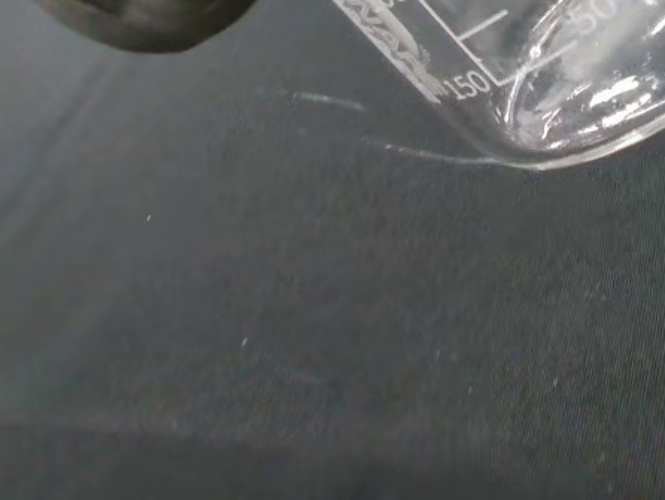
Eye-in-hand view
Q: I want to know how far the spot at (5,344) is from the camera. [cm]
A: 34.7 cm
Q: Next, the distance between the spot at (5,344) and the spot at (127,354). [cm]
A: 7.2 cm
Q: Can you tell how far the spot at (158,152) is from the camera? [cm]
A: 37.8 cm
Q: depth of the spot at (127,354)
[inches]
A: 11.9 in
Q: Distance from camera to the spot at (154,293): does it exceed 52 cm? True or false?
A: false
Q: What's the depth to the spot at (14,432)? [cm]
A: 30.9 cm
